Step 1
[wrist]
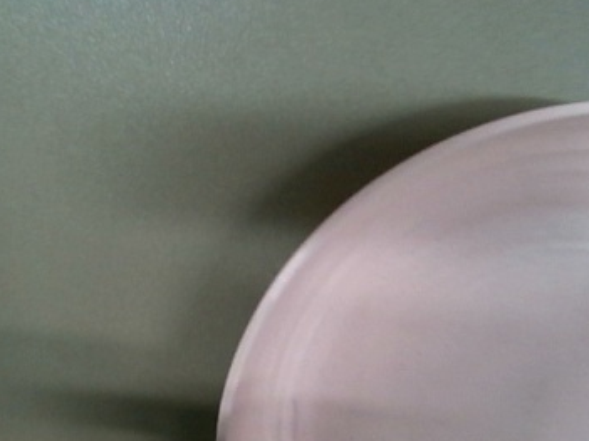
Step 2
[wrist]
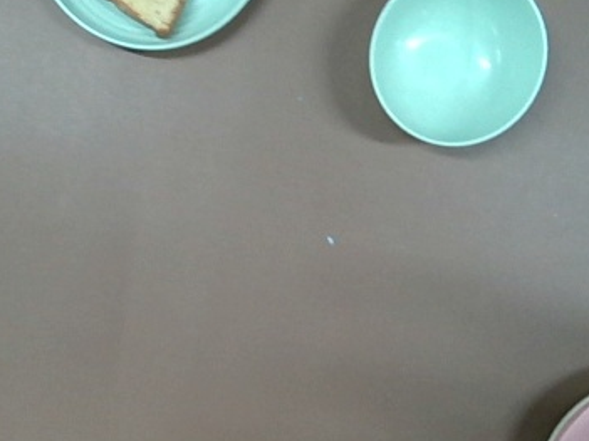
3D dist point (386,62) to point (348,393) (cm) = 29.3
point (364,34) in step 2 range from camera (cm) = 57.8
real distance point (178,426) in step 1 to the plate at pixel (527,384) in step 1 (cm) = 11.3
